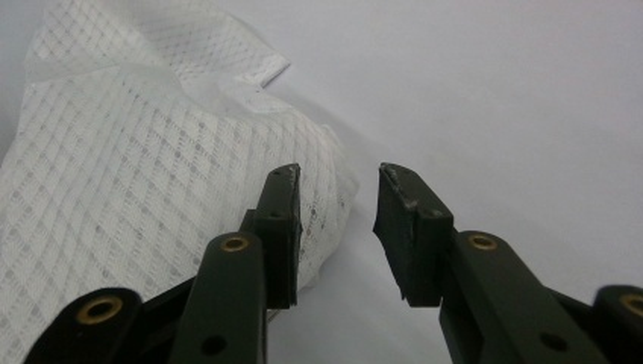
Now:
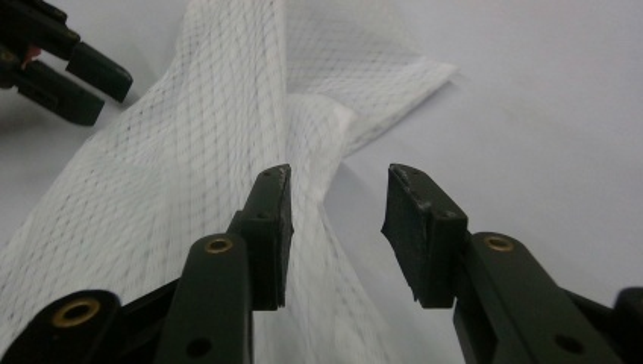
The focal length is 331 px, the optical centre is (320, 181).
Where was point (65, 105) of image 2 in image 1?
moved
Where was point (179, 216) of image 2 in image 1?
hidden
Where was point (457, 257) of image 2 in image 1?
on the gripper
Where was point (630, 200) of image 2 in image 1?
[548, 263]
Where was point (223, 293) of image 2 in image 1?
on the gripper
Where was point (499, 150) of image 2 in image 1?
hidden
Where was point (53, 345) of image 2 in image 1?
on the gripper
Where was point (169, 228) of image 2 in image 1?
hidden
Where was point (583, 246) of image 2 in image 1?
hidden
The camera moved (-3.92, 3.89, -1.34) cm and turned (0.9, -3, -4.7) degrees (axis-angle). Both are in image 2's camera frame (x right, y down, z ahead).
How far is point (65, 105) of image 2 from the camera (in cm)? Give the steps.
Same point in image 1: it moved, so can't triangulate
Depth by eye ~ 20.2 cm
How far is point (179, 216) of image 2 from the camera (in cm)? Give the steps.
Same point in image 1: hidden, so can't triangulate
Depth by eye ~ 18.4 cm
